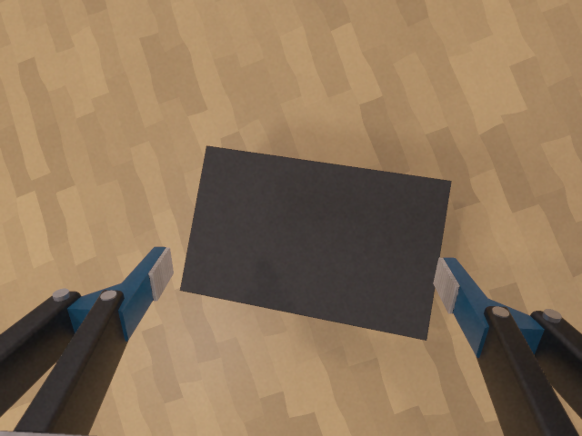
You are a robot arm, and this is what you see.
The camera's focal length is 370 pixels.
Does the end effector need a leftward or rightward shift to align with pixel (76, 178)? Answer: In the photo, pixel (76, 178) is found to the left of the gripper.
Does the end effector need a leftward or rightward shift to align with pixel (159, 126)? Answer: In the photo, pixel (159, 126) is found to the left of the gripper.
Robot, how far are your fingertips from the box at pixel (317, 240)? Answer: Distance from the fingertips to the box at pixel (317, 240): 7.1 cm.
Along the approach axis only, how far from the fingertips to pixel (76, 178)? Answer: Moving straight along its axis, the tool tip reaches the level of pixel (76, 178) after 17.7 cm.
